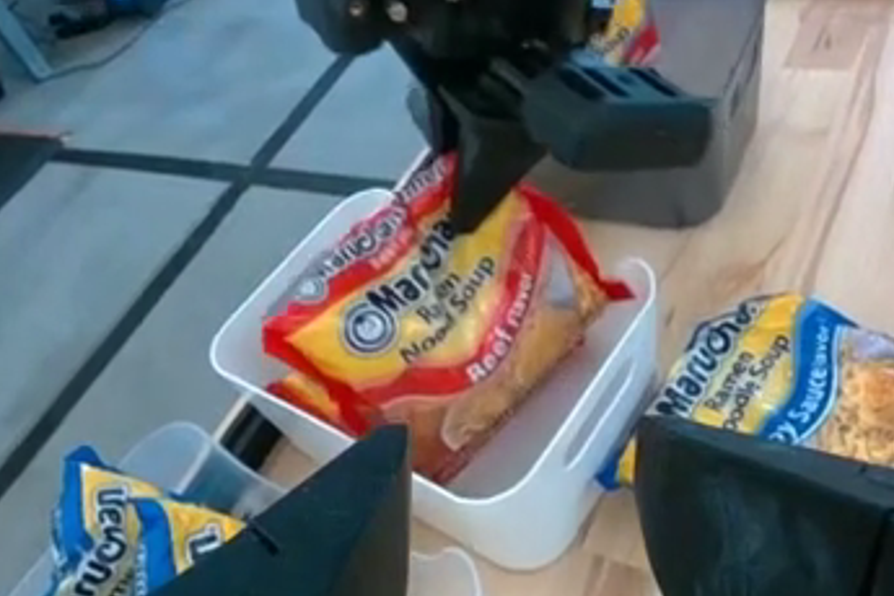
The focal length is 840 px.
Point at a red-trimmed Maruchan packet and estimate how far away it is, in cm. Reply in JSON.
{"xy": [428, 320], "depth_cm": 37.4}
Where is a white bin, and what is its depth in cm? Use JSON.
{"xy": [516, 501], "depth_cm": 33.9}
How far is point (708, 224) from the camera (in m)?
0.498
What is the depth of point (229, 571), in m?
0.068
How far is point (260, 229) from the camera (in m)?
1.904
